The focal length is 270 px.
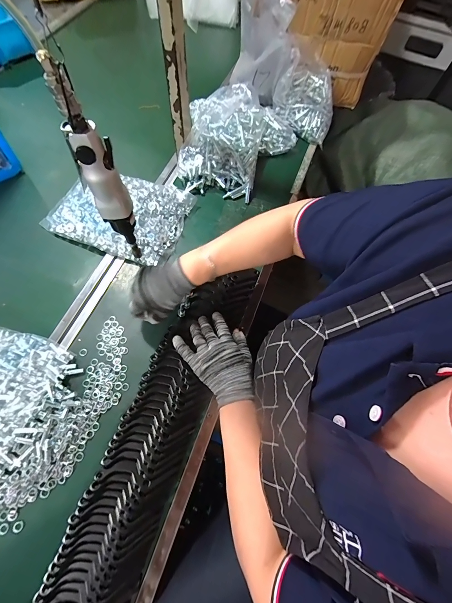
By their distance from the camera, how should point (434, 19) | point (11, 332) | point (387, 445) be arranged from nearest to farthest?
1. point (387, 445)
2. point (11, 332)
3. point (434, 19)

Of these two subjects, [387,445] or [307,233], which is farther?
[307,233]

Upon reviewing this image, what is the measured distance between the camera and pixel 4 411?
1.341ft

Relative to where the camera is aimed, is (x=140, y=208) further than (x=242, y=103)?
No

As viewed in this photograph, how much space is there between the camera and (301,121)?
2.309 ft

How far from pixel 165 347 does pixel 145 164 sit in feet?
1.871

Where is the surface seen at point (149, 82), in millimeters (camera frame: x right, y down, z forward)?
(-213, -610, 747)

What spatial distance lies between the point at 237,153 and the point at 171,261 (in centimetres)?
29.9

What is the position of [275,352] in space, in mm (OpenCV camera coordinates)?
(60, 62, 327)

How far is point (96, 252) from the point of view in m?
0.561

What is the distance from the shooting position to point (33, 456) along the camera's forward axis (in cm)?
40.2

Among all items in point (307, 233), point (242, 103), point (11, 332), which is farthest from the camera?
point (242, 103)

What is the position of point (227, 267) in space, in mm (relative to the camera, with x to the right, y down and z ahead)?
(3, -55, 435)

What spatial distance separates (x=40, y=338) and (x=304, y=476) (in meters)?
0.466

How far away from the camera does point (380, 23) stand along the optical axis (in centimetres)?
62.2

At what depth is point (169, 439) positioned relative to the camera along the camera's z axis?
1.350 feet

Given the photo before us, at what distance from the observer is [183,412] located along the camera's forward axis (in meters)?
0.427

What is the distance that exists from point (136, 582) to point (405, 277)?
48.9cm

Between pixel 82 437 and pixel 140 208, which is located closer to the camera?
pixel 82 437

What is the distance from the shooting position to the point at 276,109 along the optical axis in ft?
2.369

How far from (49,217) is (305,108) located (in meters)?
0.676

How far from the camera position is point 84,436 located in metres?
0.423

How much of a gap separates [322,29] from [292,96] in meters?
0.139
